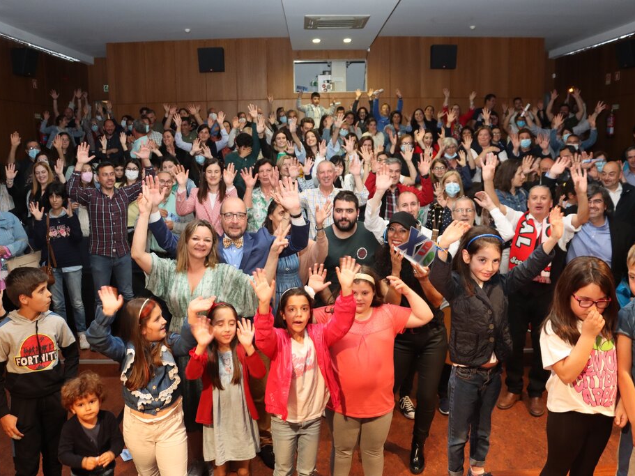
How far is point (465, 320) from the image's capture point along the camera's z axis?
259 cm

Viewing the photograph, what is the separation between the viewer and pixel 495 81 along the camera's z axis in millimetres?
11038

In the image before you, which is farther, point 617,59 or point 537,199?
point 617,59

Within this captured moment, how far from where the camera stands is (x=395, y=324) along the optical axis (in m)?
2.60

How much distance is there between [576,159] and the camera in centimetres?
482

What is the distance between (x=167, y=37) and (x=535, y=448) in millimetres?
9736

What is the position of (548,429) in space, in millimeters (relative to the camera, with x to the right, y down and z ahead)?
(1018, 844, 2330)

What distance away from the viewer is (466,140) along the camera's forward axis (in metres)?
6.37

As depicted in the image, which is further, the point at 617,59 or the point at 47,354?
the point at 617,59

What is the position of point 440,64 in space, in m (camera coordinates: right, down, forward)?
(2.52, -3.54, 10.80)

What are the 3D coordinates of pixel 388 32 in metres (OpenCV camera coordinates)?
(1.40, -4.05, 10.41)

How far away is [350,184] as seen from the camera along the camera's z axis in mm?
5072

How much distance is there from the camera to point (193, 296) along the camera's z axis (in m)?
2.82

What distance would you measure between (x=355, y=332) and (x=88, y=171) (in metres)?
3.48

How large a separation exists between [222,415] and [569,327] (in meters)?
1.70

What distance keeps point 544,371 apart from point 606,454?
0.65 meters

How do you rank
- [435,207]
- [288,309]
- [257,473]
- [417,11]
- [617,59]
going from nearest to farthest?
[288,309]
[257,473]
[435,207]
[417,11]
[617,59]

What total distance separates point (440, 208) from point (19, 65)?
28.6 ft

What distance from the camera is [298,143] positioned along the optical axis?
21.7ft

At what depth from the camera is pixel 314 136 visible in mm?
6457

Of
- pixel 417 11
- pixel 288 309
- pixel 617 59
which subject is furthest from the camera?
pixel 617 59

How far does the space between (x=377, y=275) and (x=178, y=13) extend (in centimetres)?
721

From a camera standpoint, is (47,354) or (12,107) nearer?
(47,354)
